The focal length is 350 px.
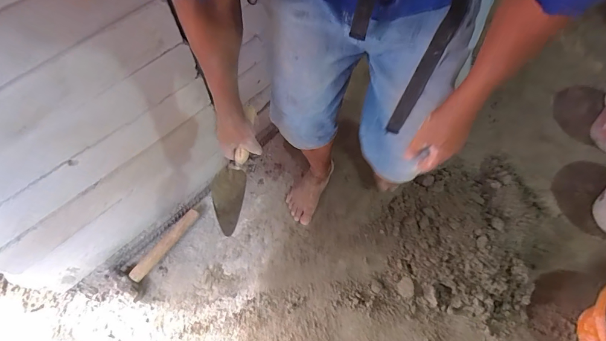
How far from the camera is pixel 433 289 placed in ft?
3.105

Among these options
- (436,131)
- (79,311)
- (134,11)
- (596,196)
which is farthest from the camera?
(596,196)

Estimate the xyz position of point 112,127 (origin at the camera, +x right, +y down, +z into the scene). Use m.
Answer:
(-0.401, -0.091, 0.728)

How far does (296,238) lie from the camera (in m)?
1.040

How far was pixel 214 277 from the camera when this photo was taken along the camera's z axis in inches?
38.89

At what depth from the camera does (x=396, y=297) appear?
3.105 feet

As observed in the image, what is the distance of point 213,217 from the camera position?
1.068 m

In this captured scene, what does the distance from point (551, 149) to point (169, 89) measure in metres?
1.224

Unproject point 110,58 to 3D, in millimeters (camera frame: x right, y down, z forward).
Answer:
(-349, -202, 624)

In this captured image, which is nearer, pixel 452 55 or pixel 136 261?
pixel 452 55

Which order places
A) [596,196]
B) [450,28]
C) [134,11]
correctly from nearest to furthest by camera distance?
[450,28] → [134,11] → [596,196]

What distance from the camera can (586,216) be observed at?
110.8cm

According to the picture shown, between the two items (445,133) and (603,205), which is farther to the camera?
(603,205)

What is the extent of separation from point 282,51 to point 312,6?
0.325ft

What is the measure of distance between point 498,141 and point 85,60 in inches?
47.73

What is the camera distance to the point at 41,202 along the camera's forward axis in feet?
2.333

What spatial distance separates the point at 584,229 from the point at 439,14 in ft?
3.353

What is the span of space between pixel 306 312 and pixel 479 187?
666 millimetres

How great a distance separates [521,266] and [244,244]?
784 millimetres

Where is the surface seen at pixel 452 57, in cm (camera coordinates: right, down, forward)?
(23.0, -17.3, 53.2)

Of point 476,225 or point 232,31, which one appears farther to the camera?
point 476,225

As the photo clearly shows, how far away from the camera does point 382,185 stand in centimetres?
104.9

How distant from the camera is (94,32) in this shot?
58.7cm
